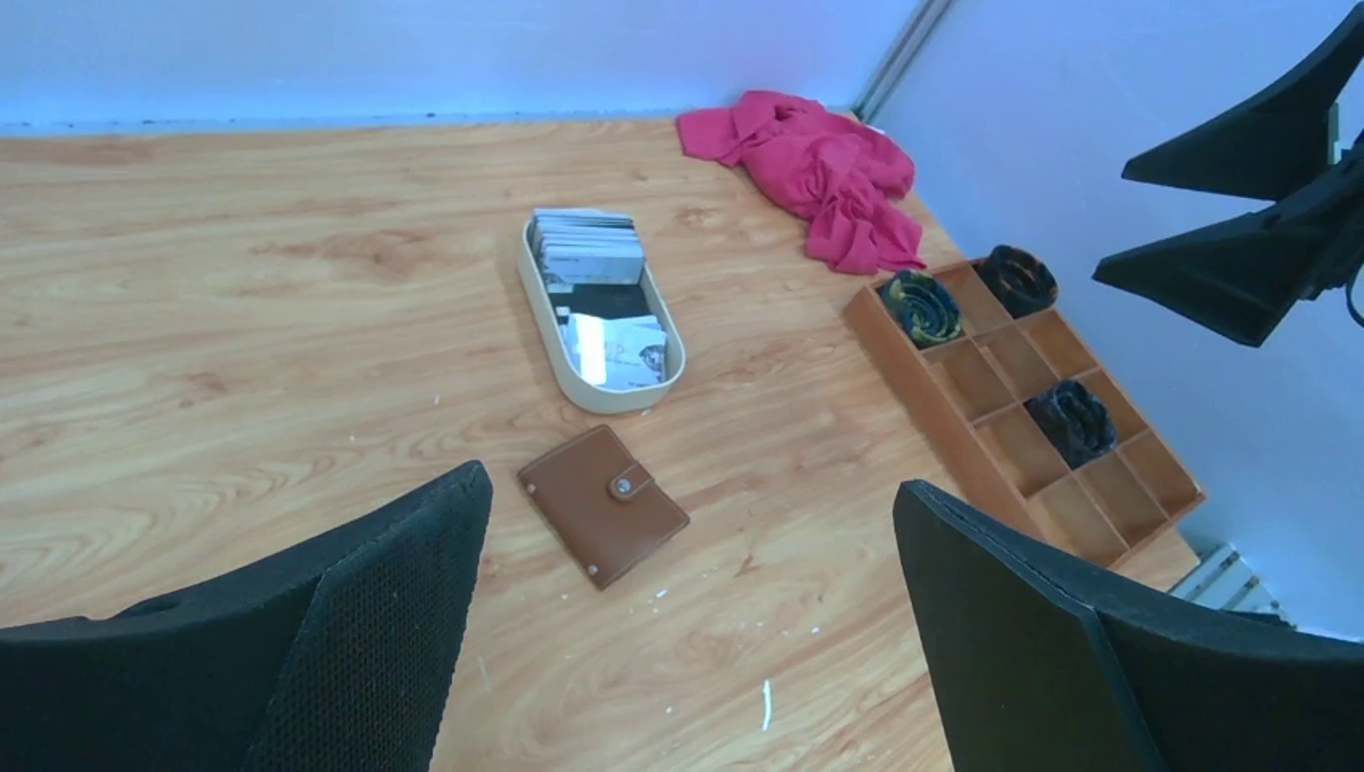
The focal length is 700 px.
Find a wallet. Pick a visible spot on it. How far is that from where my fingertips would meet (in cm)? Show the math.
Where the fingertips would meet: at (690, 479), depth: about 14.9 cm
Wallet: at (613, 515), depth: about 49.9 cm
Forward = object depth - fingertip depth = 49.9 - 14.9 = 35.0 cm
Right of the fingertips: about -5.7 cm
Down from the fingertips: about 6.9 cm
Total distance = sqrt(forward^2 + right^2 + down^2) = sqrt(35.0^2 + (-5.7)^2 + 6.9^2) = 36.1 cm
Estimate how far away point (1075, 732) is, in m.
0.077
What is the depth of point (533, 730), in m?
0.428
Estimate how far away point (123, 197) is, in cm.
51.0
